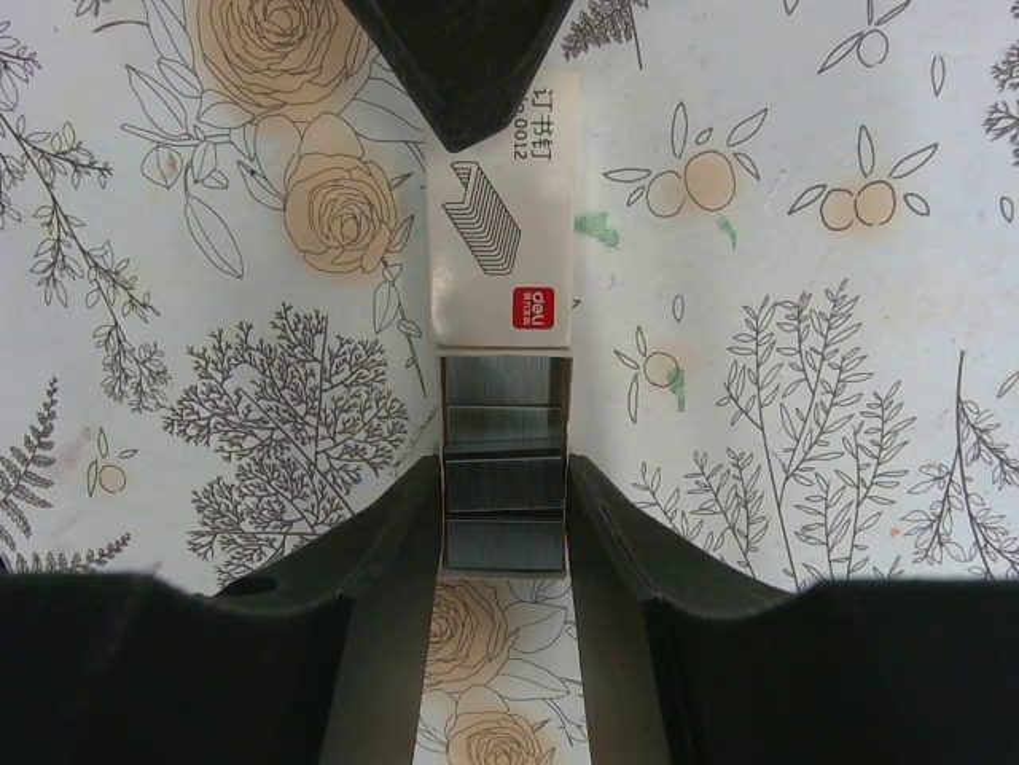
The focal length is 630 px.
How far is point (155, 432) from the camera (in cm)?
15.4
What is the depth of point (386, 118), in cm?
13.6
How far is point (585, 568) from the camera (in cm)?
10.9
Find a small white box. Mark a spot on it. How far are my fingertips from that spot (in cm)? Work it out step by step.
Where the fingertips would meet: pixel (504, 470), depth ~ 14.9 cm
Small white box: pixel (500, 195), depth ~ 12.2 cm
Forward = object depth - fingertip depth = 12.2 - 14.9 = -2.7 cm
Right of the fingertips ~ 0.0 cm
Down from the fingertips ~ -5.7 cm
Distance = sqrt(forward**2 + right**2 + down**2) = sqrt((-2.7)**2 + 0.0**2 + (-5.7)**2) = 6.3 cm
